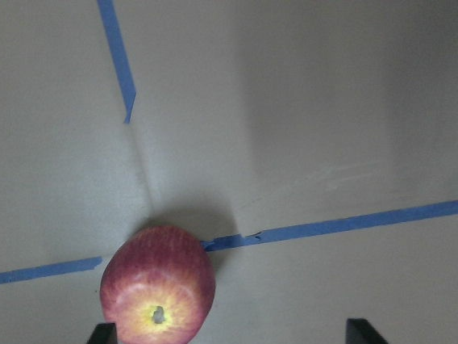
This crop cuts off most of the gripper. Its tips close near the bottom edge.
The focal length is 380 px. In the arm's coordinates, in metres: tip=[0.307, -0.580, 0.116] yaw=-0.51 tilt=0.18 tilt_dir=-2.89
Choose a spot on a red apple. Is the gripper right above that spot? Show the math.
Red apple: at (157, 287)
Where the gripper would land: (238, 236)
Gap right in the image ≈ -0.047 m
Gap up in the image ≈ -0.012 m
Image right, in the arm's axes = (cos(yaw), sin(yaw)) = (cos(-0.51), sin(-0.51)) = (0.873, -0.488)
Image up, in the arm's axes = (-sin(yaw), cos(yaw)) = (0.488, 0.873)
Move = gap right * image right + gap up * image up = -0.047 * (0.873, -0.488) + (-0.012) * (0.488, 0.873) = (-0.047, 0.012) m
Target = tip + move = (0.307, -0.580) + (-0.047, 0.012) = (0.260, -0.568) m
Distance to move = sqrt((-0.047)^2 + 0.012^2) = 0.049 m
Lined up (within 0.02 m)? 0.049 >= 0.02, so no
